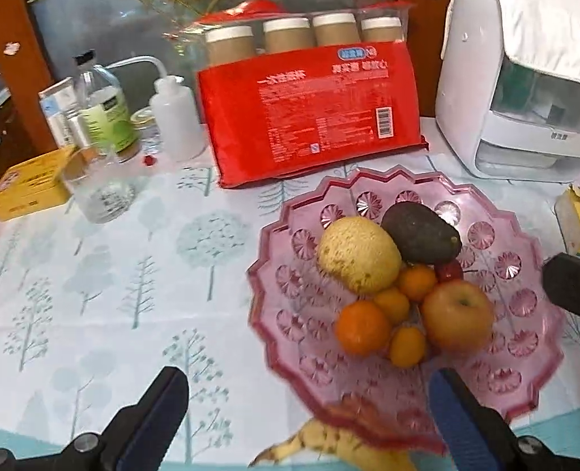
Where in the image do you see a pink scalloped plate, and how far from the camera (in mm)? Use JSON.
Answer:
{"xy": [481, 235], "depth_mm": 321}

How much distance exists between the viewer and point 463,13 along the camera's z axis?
1.113 ft

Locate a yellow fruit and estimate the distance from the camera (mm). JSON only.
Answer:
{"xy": [357, 253], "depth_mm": 274}

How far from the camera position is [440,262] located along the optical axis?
0.964ft

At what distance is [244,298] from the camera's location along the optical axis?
1.120 ft

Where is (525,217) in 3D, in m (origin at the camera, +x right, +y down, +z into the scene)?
(0.316, -0.034, 0.392)

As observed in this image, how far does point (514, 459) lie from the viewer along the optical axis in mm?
56

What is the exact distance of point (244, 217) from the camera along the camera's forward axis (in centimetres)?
41.6

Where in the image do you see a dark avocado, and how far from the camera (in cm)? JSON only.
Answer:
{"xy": [420, 233], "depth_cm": 29.5}

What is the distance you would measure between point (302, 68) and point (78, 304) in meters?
0.38

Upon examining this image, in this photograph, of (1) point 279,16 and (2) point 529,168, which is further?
(2) point 529,168

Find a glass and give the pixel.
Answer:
(96, 185)

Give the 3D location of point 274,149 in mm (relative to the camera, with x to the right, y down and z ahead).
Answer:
(-19, -104, 408)

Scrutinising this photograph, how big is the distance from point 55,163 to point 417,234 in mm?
549

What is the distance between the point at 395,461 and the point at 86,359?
310mm

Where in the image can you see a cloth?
(557,24)

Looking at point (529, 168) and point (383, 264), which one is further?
point (529, 168)

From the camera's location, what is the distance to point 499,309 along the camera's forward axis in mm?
281

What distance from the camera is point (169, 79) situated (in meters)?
0.43

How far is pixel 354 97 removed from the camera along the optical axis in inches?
15.89

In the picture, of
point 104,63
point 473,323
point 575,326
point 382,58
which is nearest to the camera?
point 473,323

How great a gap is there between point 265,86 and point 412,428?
36.3 centimetres

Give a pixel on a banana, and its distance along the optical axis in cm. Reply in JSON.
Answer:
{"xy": [391, 468], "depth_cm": 20.2}
